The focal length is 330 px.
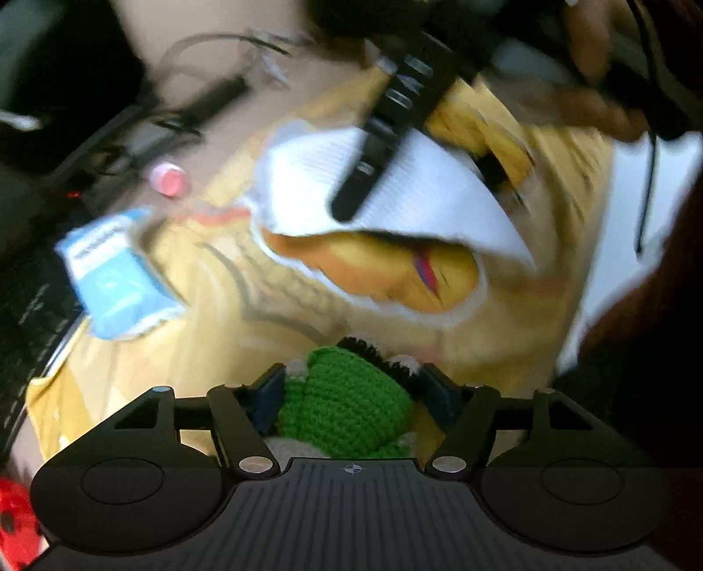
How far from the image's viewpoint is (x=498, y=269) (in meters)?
0.194

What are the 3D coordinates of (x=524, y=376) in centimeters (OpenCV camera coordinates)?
(9.4, 4.6, 15.8)

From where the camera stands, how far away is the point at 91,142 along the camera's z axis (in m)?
0.202

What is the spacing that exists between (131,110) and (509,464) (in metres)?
0.345

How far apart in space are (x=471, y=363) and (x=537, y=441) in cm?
10.4

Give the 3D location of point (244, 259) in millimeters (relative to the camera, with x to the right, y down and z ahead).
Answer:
(-74, -22, 219)

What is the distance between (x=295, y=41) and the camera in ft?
1.456

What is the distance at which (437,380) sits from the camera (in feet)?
0.401

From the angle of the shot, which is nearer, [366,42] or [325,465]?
[325,465]

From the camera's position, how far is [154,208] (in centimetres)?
27.0

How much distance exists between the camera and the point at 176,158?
30.9 cm

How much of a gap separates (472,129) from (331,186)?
8.13 inches

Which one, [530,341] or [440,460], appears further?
[530,341]

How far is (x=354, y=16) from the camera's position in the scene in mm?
342

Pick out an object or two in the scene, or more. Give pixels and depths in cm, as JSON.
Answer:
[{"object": "crocheted doll", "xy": [347, 395], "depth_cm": 12.1}, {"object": "yellow printed blanket", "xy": [198, 343], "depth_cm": 18.9}]

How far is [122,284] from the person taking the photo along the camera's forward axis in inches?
6.58

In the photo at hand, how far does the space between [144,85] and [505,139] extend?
1.122 ft

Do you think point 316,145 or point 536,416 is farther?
point 316,145
